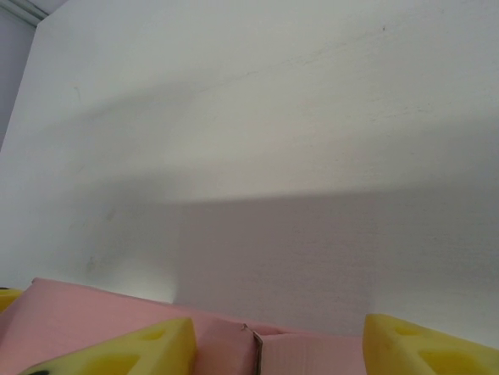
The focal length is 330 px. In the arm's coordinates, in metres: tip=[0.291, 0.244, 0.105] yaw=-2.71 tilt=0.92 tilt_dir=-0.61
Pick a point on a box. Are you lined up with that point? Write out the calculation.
Box: pixel (296, 369)
Going straight down, the gripper lands at: (276, 329)
Gap right in the image ~ 0.000 m
Gap up in the image ~ -0.012 m
Image right, in the arm's axes = (cos(yaw), sin(yaw)) = (cos(-2.71), sin(-2.71)) = (-0.908, -0.418)
Image up, in the arm's axes = (-sin(yaw), cos(yaw)) = (0.418, -0.908)
Move = gap right * image right + gap up * image up = 0.000 * (-0.908, -0.418) + (-0.012) * (0.418, -0.908) = (-0.005, 0.011) m
Target = tip + move = (0.291, 0.244) + (-0.005, 0.011) = (0.286, 0.255) m
Length of the move = sqrt((-0.005)**2 + 0.011**2) = 0.012 m
Lined up (within 0.02 m)? 0.012 < 0.02, so yes
